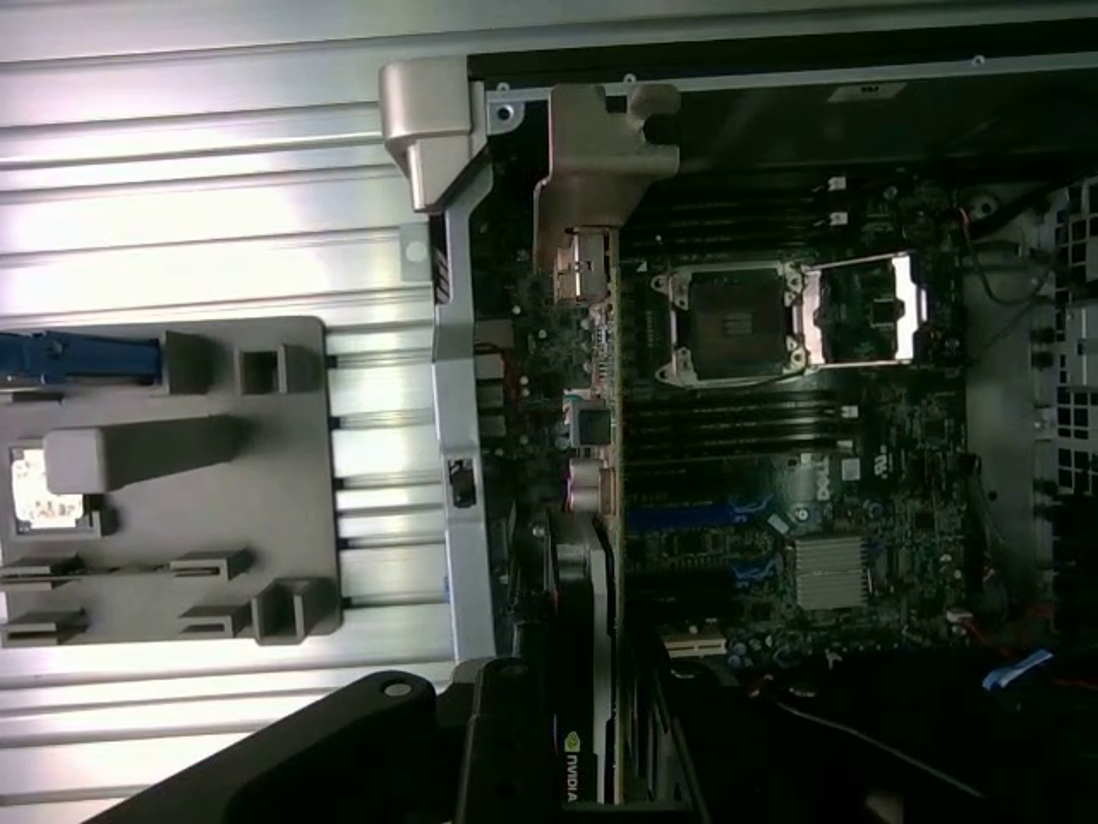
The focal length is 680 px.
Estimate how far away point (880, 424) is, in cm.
41.9
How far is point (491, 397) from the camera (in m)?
0.40
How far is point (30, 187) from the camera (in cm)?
43.3
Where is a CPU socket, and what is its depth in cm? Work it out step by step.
Pixel: (733, 330)
Edge pixels: (670, 328), (794, 321)
Size in the image = sqrt((794 - 670)^2 + (328 - 321)^2) = 124 px
Physical size ≈ 7.6 cm
Depth = focal length * physical size / size in the image = 680 * 7.6 / 124 = 41.7 cm
